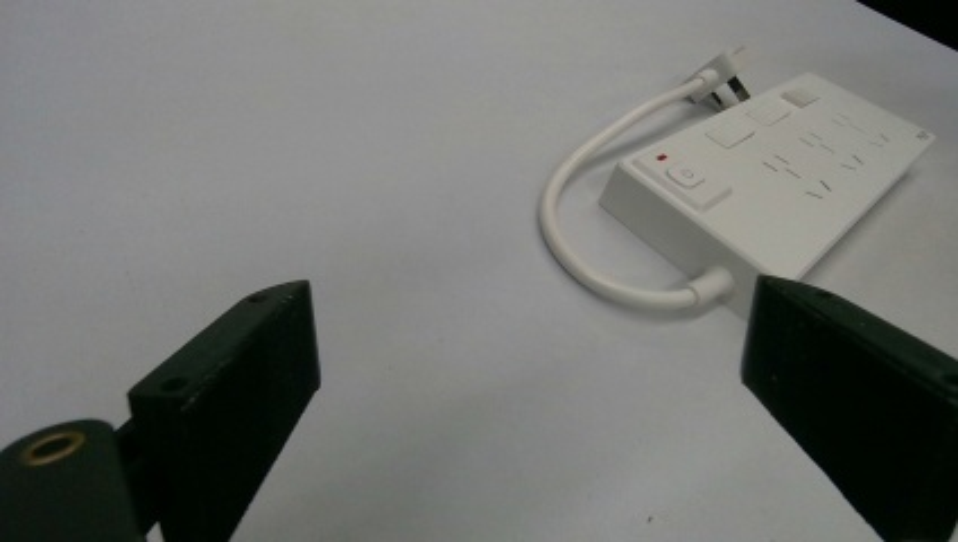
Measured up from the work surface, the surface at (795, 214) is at 24 mm.
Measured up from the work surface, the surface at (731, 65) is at 31 mm.
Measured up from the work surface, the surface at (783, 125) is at 25 mm.
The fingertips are 55 mm off the work surface.
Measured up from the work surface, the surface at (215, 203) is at 0 mm.
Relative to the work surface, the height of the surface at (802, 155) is 25 mm.
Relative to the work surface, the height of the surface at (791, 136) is 25 mm.
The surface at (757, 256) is 24 mm above the work surface.
